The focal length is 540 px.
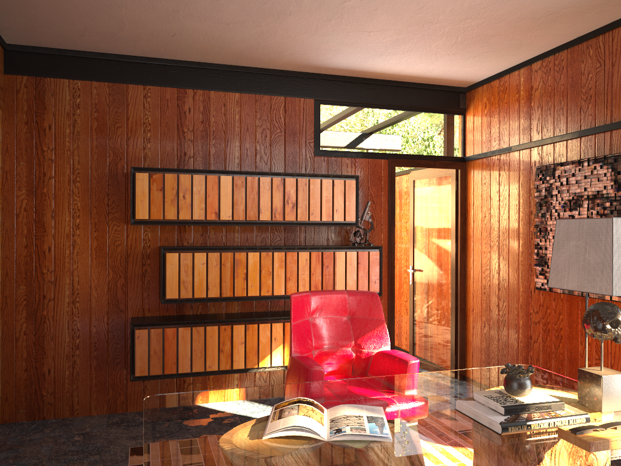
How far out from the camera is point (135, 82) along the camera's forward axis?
12.8 feet

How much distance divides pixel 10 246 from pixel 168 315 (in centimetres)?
116

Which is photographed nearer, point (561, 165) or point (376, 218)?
point (561, 165)

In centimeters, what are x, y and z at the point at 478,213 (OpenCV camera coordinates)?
(142, -17, 455)

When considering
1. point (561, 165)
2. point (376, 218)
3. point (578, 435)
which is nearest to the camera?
point (578, 435)

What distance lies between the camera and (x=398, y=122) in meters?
4.56

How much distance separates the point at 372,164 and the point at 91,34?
7.49 ft

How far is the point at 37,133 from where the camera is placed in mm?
3715

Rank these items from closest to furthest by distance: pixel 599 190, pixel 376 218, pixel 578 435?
pixel 578 435 < pixel 599 190 < pixel 376 218

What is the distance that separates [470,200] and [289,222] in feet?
5.59

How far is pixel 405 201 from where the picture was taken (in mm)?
5810

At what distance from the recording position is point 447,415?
1.98 metres

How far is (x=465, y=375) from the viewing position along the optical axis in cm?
255

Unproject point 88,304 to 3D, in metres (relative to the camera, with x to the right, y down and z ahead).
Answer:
(-1.57, 0.51, 3.82)

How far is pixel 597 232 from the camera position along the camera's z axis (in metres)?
1.95

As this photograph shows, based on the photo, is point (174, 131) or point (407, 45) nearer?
point (407, 45)

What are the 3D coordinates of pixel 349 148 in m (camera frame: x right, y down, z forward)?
(0.32, -0.69, 4.42)

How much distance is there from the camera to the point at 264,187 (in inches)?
152

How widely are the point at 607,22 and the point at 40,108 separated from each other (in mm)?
3710

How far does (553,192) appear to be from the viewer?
3618 mm

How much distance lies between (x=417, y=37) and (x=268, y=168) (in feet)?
4.78

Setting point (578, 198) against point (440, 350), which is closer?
point (578, 198)

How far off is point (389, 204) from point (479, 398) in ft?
8.62
